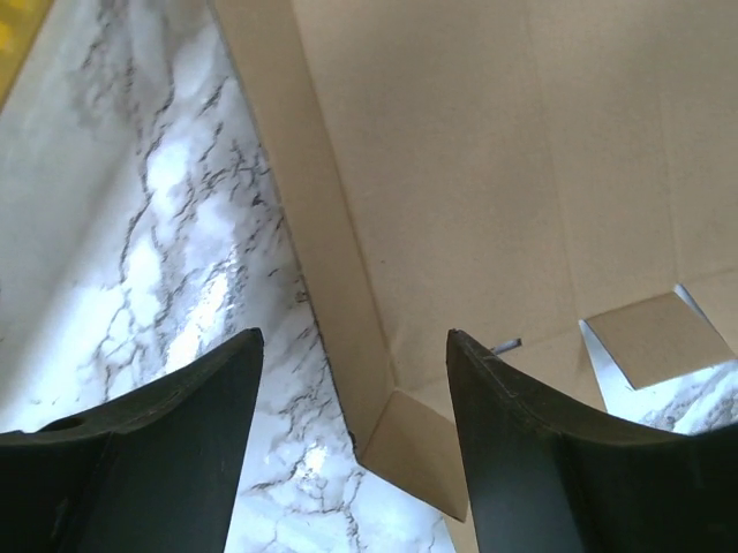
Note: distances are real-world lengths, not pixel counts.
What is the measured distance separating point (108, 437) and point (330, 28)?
157mm

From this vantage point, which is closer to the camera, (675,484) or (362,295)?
(675,484)

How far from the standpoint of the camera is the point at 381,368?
194 millimetres

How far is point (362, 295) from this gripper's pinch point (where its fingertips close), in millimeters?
44

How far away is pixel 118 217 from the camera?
0.567ft

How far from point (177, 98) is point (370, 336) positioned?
0.119 meters

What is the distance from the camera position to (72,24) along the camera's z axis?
15.6 cm

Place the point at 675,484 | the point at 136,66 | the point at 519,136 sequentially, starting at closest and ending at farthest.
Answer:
the point at 675,484 → the point at 136,66 → the point at 519,136

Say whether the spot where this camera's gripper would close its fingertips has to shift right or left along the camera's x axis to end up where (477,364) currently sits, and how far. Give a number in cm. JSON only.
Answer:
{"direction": "right", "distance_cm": 3.2}

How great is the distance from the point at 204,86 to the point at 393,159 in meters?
0.076

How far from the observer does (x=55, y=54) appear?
0.158m

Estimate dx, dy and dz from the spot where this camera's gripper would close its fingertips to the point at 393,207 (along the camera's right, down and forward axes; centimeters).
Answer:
(1.5, -4.9, 3.5)

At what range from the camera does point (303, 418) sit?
201 mm

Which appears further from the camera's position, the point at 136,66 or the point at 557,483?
the point at 136,66

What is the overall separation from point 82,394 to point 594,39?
10.03 inches

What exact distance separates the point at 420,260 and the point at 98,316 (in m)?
0.133

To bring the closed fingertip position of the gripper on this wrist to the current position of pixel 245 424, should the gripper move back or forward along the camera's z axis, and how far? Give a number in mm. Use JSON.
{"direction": "back", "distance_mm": 21}

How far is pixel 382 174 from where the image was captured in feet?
0.593

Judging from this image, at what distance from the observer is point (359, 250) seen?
0.187 meters

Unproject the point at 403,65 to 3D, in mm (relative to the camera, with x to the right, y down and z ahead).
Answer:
(12, -83, 172)

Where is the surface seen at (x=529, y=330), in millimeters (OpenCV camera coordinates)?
(71, 22, 204)

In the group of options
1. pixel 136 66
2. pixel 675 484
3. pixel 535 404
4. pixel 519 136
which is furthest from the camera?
pixel 519 136

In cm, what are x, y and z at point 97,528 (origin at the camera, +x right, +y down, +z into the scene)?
(-3.9, 3.5, 6.4)

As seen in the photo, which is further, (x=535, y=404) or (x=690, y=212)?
(x=690, y=212)

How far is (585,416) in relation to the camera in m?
0.077

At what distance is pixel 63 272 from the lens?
0.574 feet

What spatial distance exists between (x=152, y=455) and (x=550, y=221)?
0.568 ft
